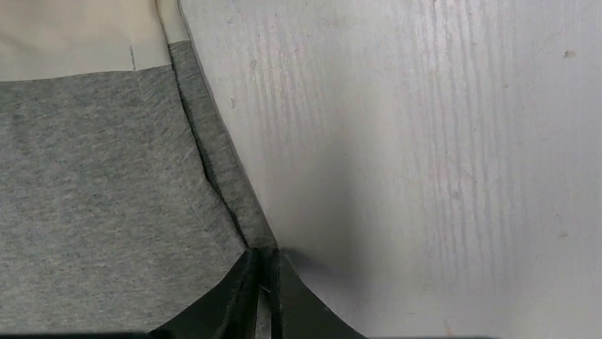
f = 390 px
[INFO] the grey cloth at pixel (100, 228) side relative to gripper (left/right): Left.
